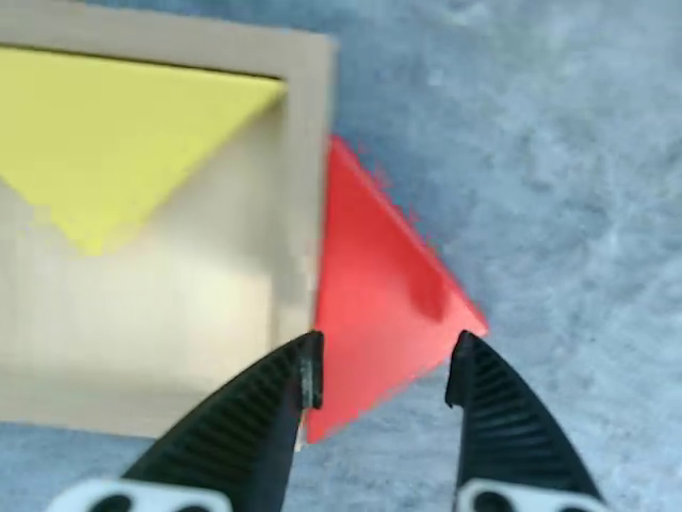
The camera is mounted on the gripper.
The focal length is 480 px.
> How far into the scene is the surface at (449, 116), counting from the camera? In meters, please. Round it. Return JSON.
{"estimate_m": 0.12}
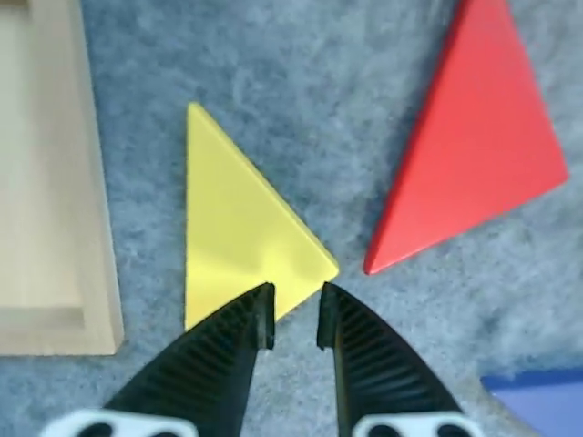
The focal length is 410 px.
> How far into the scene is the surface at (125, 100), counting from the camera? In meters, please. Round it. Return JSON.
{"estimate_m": 0.13}
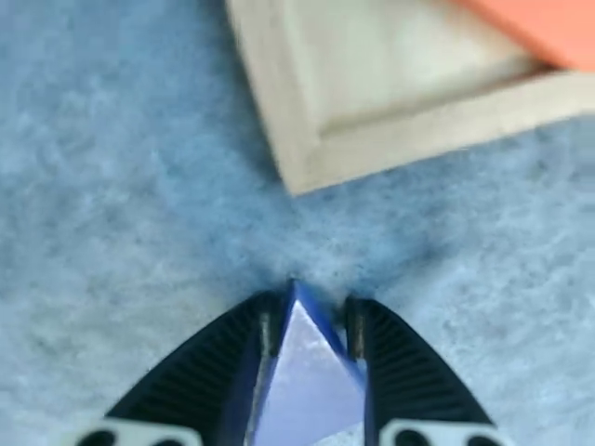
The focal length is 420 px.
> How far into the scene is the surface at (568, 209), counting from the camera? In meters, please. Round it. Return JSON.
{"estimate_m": 0.10}
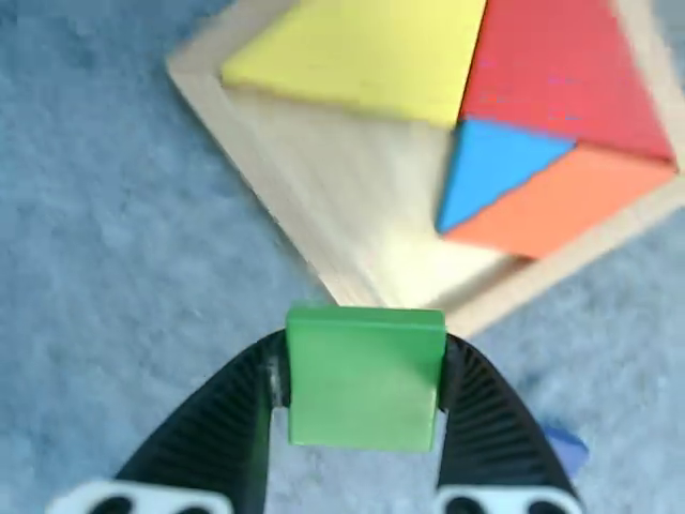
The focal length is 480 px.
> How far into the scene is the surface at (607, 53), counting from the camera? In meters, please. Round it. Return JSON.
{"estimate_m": 0.14}
